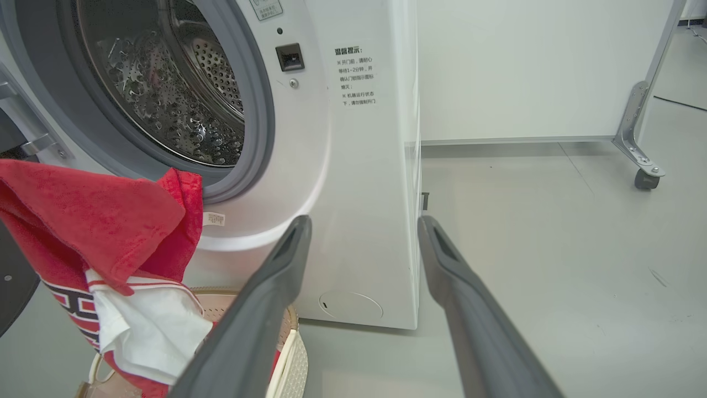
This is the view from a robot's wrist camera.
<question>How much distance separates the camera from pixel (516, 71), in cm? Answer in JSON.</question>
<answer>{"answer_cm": 67.2}</answer>
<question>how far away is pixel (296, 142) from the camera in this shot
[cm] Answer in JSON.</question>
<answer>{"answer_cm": 27.4}</answer>
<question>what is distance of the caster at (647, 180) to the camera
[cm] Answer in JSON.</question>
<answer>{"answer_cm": 61.7}</answer>
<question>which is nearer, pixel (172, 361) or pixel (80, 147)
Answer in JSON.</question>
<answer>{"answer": "pixel (172, 361)"}</answer>
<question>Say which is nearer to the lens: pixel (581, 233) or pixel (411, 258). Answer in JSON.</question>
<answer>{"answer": "pixel (411, 258)"}</answer>
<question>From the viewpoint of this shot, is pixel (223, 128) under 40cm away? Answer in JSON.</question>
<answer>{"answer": false}</answer>
